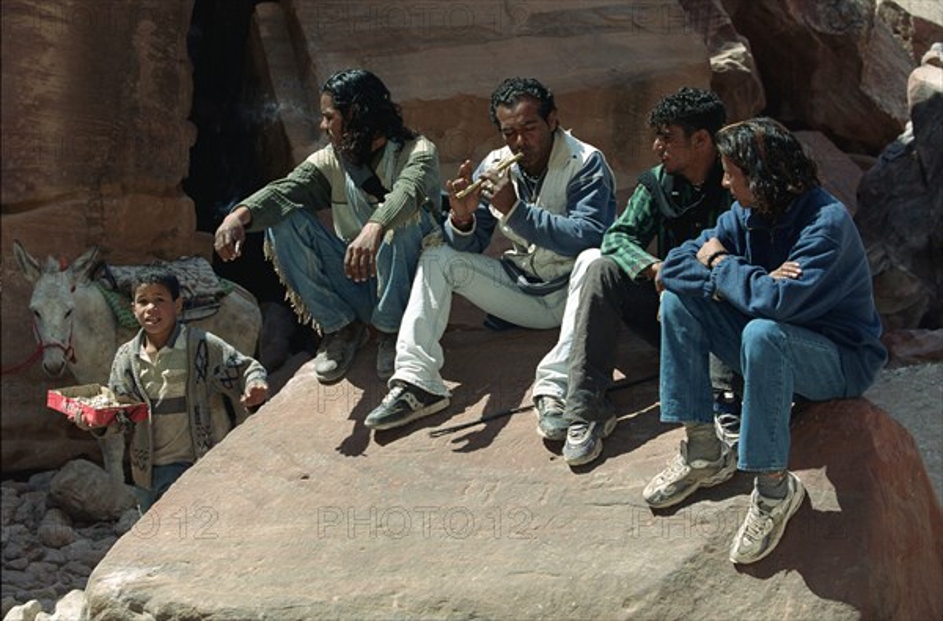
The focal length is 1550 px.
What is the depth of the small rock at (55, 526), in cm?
854.7
